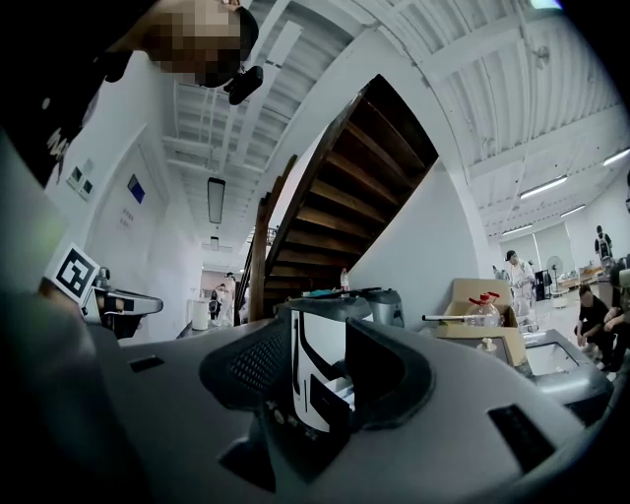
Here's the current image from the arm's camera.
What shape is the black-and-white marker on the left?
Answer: Square
distance from camera to the machine at (317, 368) (meters)? No need to be exact.
Answer: 0.7
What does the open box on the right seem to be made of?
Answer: Cardboard
If you measured from the camera, would pixel (202, 139) or pixel (445, 230) be closer?
Answer: pixel (202, 139)
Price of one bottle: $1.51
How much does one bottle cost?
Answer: $1.51
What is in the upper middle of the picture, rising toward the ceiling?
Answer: A staircase
